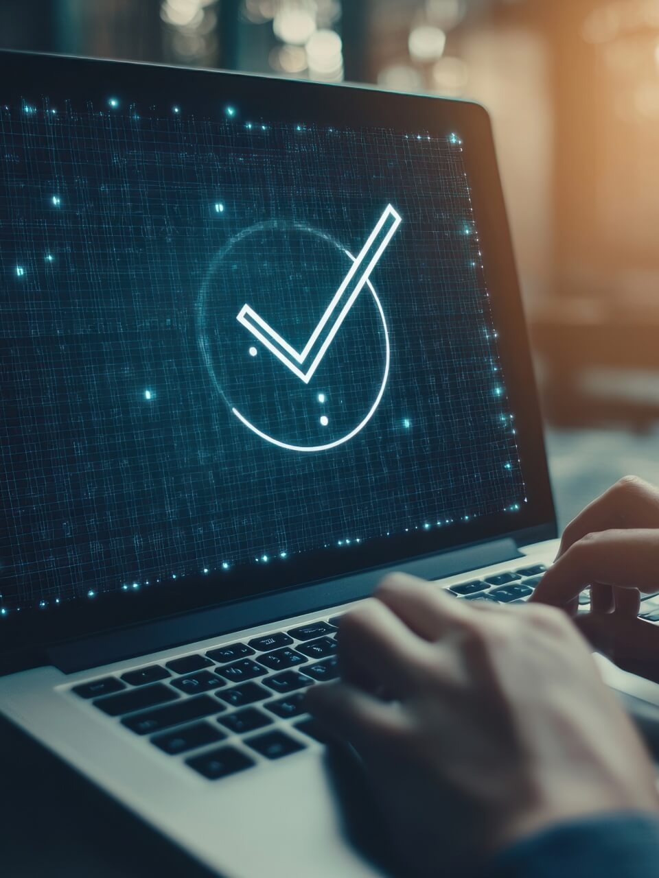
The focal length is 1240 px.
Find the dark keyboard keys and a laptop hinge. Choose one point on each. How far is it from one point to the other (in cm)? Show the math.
Dark keyboard keys: at (172, 715), depth ≈ 39.2 cm
Laptop hinge: at (266, 608), depth ≈ 47.7 cm
Offset across the image ≈ 3.3 cm
Depth offset = 47.7 - 39.2 = 8.5 cm
Total distance = sqrt(offset across the image^2 + depth offset^2) = sqrt(3.3^2 + 8.5^2) = 9.1 cm
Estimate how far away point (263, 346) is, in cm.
49.7
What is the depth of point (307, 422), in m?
0.504
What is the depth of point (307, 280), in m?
0.513
